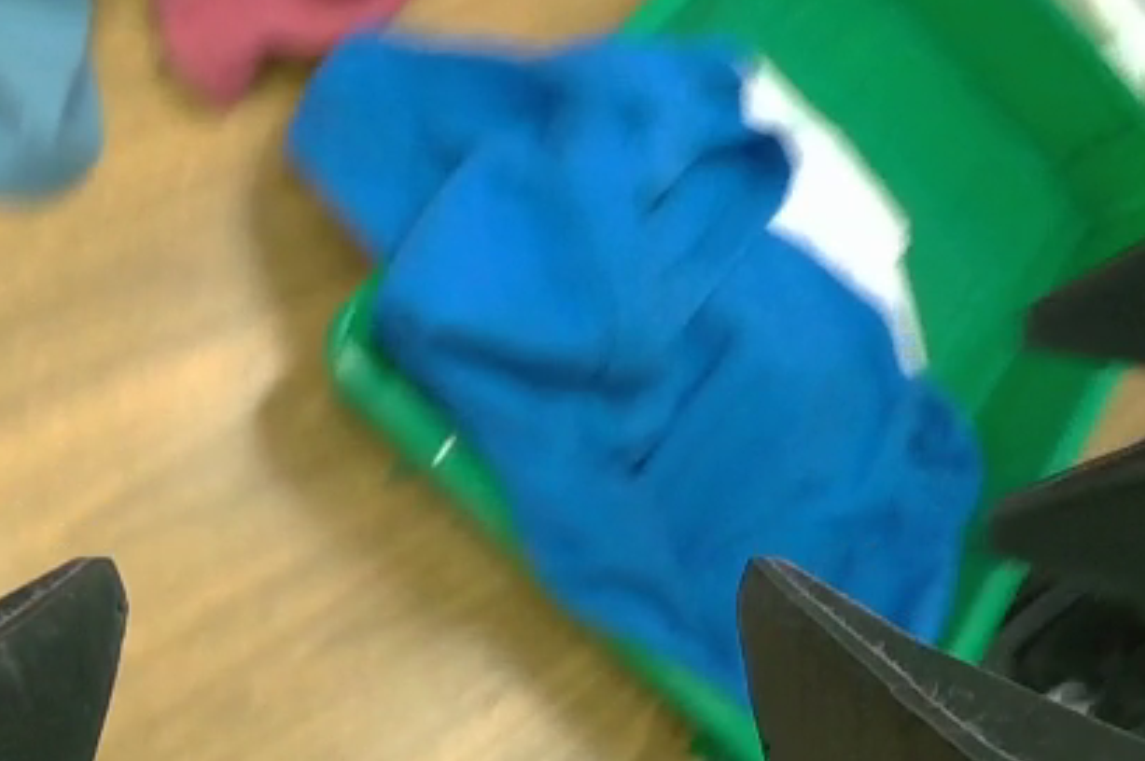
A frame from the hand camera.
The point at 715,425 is 4.9 centimeters above the tabletop.
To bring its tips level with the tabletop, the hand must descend 22.3 centimeters.
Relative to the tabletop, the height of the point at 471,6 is 0.0 centimeters.
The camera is 36.4 centimeters above the tabletop.
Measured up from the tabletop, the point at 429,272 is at 9.0 centimeters.
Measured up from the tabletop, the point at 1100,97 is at 4.9 centimeters.
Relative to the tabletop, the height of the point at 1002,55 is 2.9 centimeters.
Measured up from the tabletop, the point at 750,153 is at 3.3 centimeters.
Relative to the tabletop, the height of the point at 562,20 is 0.0 centimeters.
